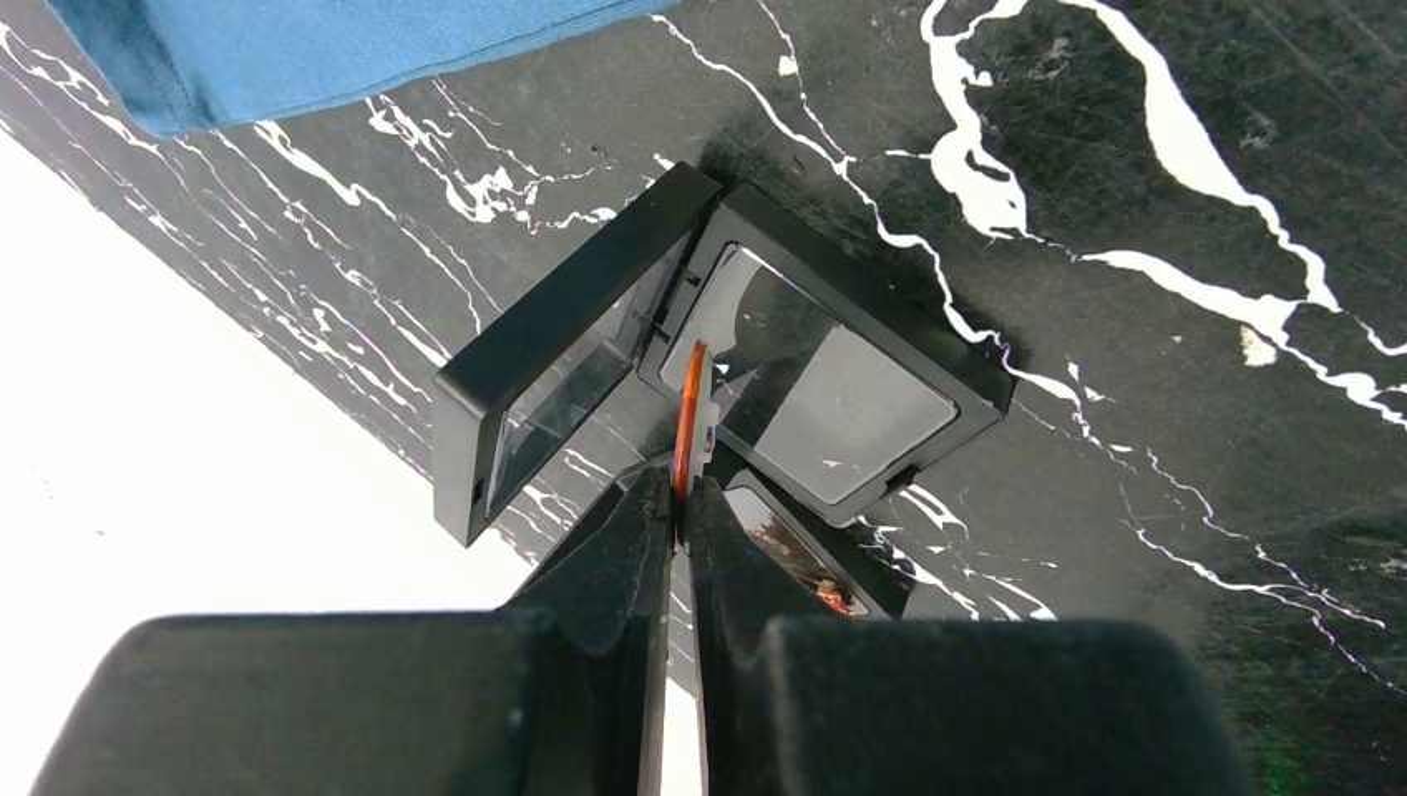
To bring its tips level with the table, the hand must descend 4 cm.
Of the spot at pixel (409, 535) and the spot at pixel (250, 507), the spot at pixel (409, 535) is lower.
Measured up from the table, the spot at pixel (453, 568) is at 2 cm.
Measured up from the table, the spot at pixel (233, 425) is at 4 cm.
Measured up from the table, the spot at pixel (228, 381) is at 2 cm.
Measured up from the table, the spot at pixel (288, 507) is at 5 cm.
